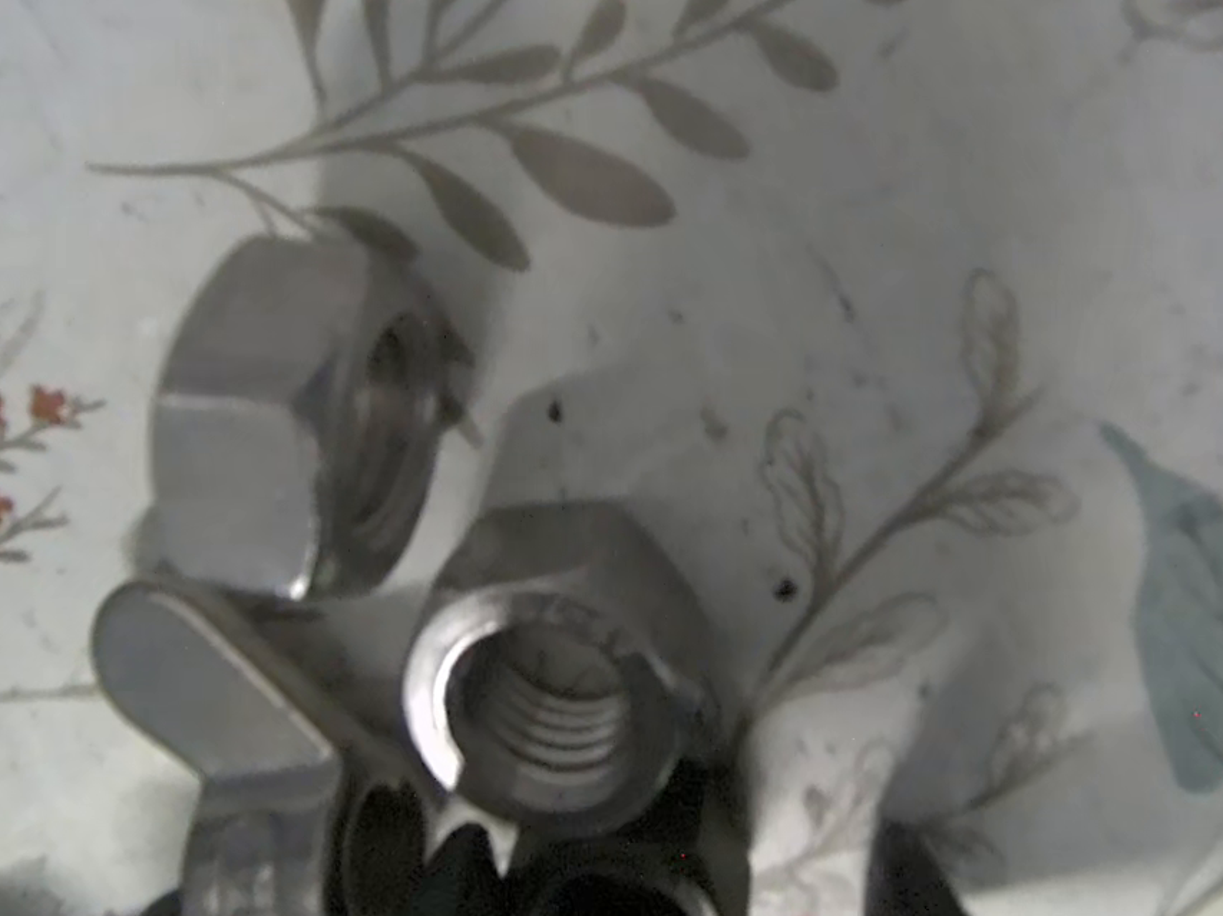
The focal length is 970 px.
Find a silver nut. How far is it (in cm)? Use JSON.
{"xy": [554, 693], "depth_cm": 8.8}
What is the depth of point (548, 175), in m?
0.079
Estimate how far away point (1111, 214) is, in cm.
7.4
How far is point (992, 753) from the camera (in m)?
0.090
